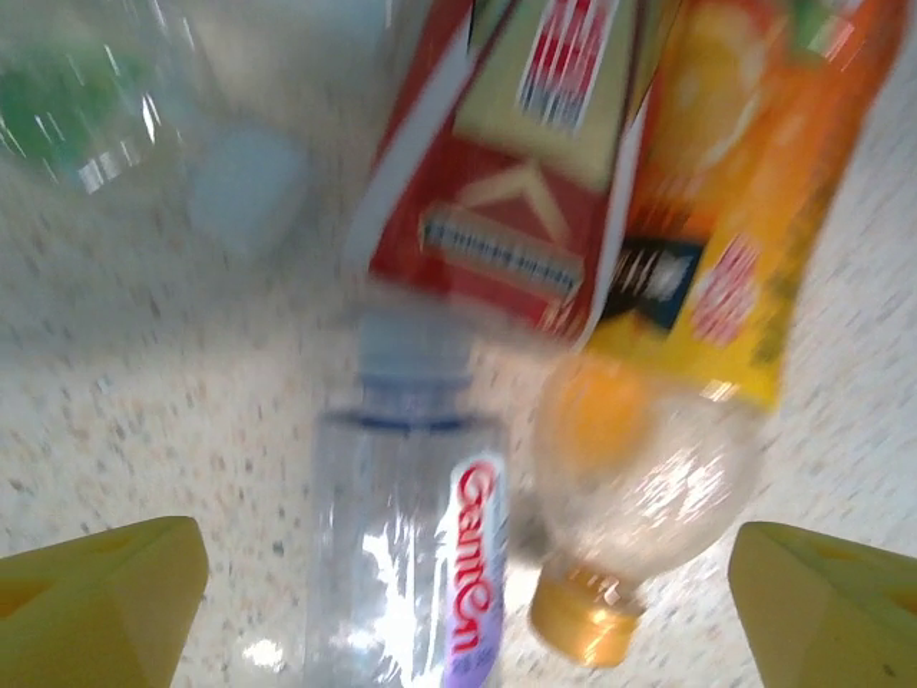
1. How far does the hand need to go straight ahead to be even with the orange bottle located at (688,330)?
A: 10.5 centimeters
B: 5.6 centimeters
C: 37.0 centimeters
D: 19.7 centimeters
B
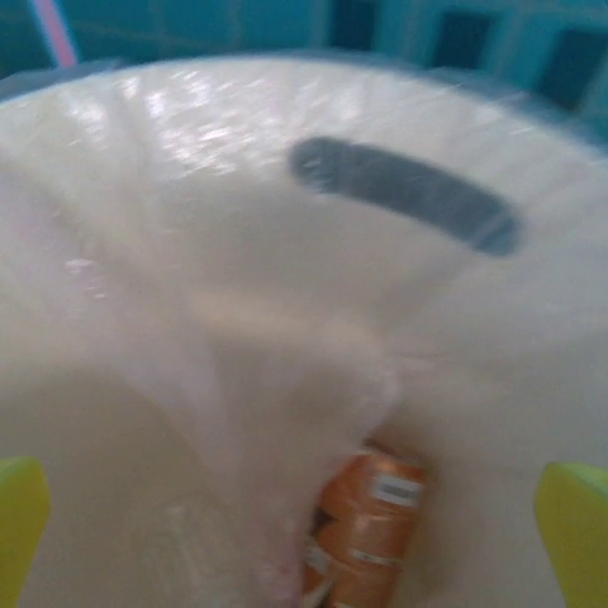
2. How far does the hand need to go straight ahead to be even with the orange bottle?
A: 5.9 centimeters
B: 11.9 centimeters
B
